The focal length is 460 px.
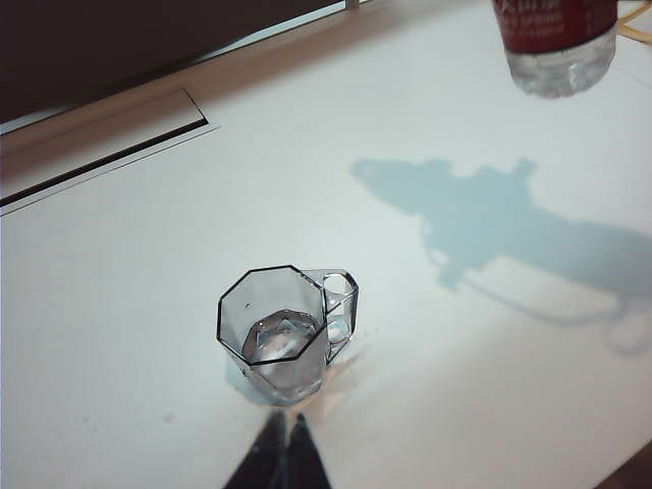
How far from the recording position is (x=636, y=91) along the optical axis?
1.997 feet

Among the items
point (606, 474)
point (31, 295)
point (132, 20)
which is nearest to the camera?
point (606, 474)

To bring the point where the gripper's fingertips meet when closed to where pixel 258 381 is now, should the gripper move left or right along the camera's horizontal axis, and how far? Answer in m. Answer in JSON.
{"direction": "left", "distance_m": 0.047}

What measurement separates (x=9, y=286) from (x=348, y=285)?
0.369 metres

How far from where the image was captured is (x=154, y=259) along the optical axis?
489mm

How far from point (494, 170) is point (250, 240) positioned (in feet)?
0.957

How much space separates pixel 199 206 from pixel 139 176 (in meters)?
0.097

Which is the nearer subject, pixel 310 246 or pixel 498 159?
pixel 310 246

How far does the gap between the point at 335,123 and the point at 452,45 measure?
0.242 metres

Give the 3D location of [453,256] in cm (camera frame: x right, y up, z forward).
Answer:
(12.1, -1.1, 47.1)

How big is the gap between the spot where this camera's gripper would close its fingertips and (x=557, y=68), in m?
0.300

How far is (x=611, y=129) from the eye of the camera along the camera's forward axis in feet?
1.865

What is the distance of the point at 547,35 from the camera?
0.286m

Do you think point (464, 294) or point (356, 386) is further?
point (464, 294)

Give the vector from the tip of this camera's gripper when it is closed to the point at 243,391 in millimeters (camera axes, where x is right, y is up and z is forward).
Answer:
(-69, -88, 304)

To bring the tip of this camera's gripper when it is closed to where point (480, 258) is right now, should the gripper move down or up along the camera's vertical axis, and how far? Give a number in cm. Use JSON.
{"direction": "up", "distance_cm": 2.5}

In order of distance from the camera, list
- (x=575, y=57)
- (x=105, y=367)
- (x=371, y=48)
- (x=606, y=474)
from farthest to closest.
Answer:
1. (x=371, y=48)
2. (x=105, y=367)
3. (x=606, y=474)
4. (x=575, y=57)

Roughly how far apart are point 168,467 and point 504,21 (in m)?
0.404

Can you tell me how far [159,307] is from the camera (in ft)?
1.489

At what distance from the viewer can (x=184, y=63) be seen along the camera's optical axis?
70.2cm

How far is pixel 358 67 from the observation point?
0.675 m

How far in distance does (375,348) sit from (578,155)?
0.343 metres

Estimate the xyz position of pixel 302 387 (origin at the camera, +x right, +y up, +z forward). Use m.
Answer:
(-0.026, -0.111, 0.363)

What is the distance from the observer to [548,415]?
0.374 meters

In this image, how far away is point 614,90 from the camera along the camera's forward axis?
0.613 m

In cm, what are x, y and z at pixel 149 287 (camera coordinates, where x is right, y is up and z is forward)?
(-18.7, -4.2, 46.8)

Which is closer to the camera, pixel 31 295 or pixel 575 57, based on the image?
pixel 575 57
